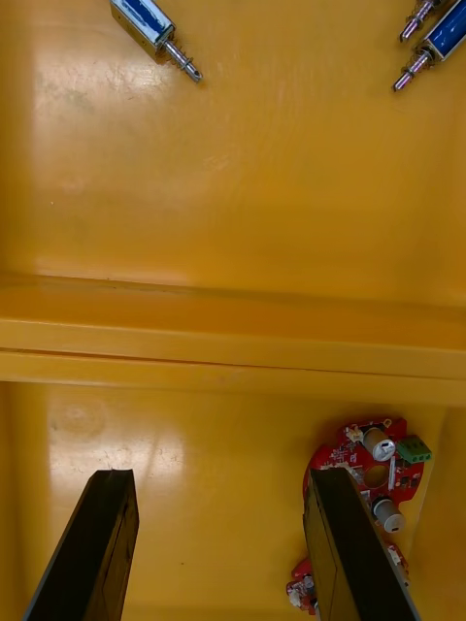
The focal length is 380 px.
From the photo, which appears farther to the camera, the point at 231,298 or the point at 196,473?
the point at 196,473

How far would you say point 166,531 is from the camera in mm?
282

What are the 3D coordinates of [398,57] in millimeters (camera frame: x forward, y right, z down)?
(202, 94, -131)

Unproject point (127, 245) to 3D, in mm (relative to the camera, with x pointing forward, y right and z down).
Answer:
(226, -57, -33)

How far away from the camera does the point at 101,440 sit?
26.0 cm

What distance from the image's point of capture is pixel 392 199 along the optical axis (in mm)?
222

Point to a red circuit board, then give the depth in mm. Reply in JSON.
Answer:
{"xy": [349, 457], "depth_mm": 255}

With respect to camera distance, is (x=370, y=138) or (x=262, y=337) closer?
(x=262, y=337)

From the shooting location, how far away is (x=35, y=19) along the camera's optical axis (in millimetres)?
195

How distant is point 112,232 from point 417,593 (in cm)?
34.9

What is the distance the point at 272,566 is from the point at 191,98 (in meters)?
0.33

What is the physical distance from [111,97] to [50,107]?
0.110 feet

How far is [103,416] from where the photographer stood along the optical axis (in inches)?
10.07

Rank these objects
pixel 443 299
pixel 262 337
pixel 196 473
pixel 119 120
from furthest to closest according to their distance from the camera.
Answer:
pixel 196 473, pixel 443 299, pixel 119 120, pixel 262 337

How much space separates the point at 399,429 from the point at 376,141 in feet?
0.61

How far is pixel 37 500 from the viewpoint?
0.894 ft

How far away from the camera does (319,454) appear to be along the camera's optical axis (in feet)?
0.82

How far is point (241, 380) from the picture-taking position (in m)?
0.18
